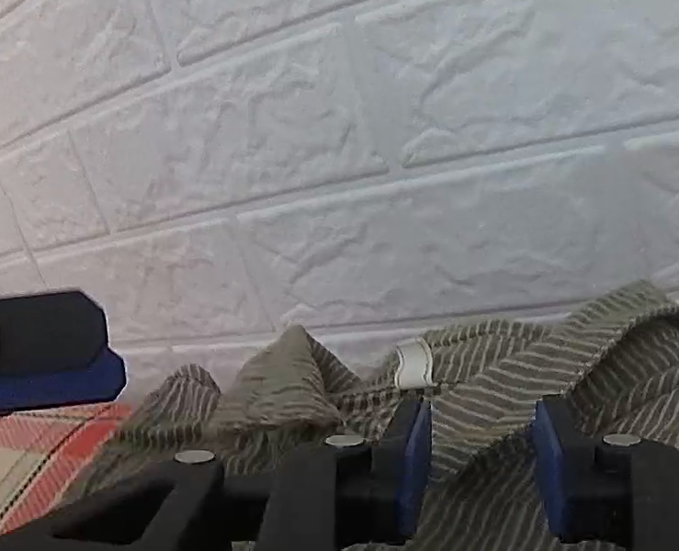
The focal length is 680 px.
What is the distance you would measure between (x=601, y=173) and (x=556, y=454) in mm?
188

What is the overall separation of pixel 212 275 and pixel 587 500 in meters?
0.317

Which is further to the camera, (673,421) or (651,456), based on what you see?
(673,421)

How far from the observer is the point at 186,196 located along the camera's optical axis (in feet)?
1.197

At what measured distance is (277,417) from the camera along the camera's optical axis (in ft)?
0.641

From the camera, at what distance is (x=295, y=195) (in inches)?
13.06

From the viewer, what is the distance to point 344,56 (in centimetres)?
28.6

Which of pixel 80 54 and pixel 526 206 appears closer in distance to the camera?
pixel 526 206

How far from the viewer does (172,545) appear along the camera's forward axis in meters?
0.072

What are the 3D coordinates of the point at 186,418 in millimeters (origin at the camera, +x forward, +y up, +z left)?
(264, -56, 62)

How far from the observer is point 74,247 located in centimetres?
43.3

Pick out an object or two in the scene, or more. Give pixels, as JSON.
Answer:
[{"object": "crumpled olive striped garment", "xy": [469, 386]}]

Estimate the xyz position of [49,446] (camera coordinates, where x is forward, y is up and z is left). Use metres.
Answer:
(0.414, -0.111, 0.195)

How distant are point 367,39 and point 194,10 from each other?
0.306 feet

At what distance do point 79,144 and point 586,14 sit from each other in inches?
11.56

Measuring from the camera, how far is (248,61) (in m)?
0.308

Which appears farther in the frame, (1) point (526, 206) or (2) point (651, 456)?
(1) point (526, 206)

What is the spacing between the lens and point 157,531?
0.246 ft
